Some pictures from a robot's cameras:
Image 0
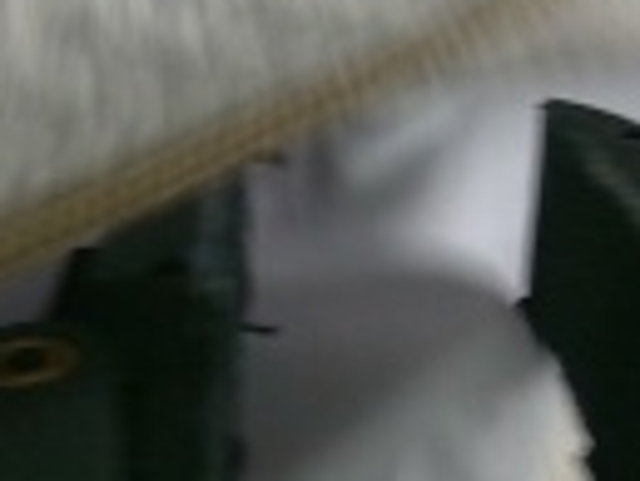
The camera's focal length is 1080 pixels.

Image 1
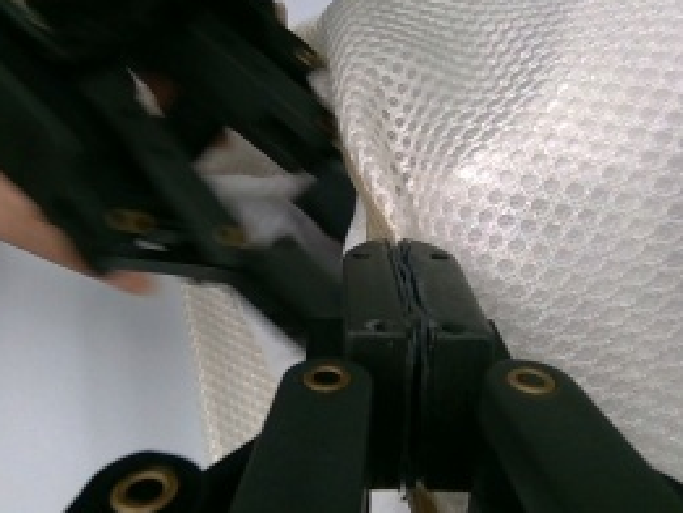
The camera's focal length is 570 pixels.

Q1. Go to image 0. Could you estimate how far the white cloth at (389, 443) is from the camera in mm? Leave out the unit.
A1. 156

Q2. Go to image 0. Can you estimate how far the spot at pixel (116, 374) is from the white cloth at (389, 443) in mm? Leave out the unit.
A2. 89

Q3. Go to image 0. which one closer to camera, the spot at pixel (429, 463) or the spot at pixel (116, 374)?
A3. spot at pixel (116, 374)

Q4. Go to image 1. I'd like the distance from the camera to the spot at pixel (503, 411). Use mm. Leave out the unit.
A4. 66

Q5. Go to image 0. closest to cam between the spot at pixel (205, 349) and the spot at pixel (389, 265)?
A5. spot at pixel (205, 349)

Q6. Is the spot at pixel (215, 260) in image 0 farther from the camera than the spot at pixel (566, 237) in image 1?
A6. No

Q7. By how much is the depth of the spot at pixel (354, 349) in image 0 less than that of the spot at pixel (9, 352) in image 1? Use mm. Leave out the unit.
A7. 85

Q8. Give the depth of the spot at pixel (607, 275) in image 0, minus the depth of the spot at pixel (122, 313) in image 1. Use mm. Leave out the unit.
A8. -149

